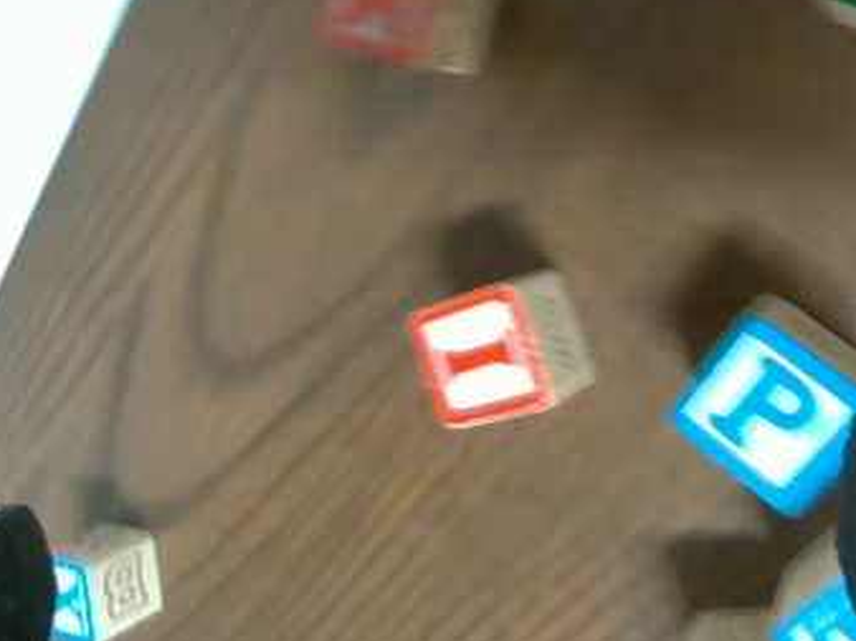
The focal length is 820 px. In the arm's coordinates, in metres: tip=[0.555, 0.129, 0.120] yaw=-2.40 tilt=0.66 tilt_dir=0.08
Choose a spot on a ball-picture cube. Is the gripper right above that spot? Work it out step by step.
Ball-picture cube: pixel (778, 396)
Spot straight below the gripper: (690, 383)
Gap right in the image ≈ 0.024 m
Gap up in the image ≈ 0.005 m
Image right, in the arm's axes = (cos(yaw), sin(yaw)) = (cos(-2.40), sin(-2.40)) = (-0.737, -0.675)
Image up, in the arm's axes = (-sin(yaw), cos(yaw)) = (0.675, -0.737)
Move = gap right × image right + gap up × image up = 0.024 × (-0.737, -0.675) + 0.005 × (0.675, -0.737) = (-0.014, -0.020) m
Target = tip + move = (0.555, 0.129) + (-0.014, -0.020) = (0.541, 0.109) m
Length of the move = √((-0.014)² + (-0.020)²) = 0.024 m
Lined up (within 0.02 m)? 0.024 ≥ 0.02, so no
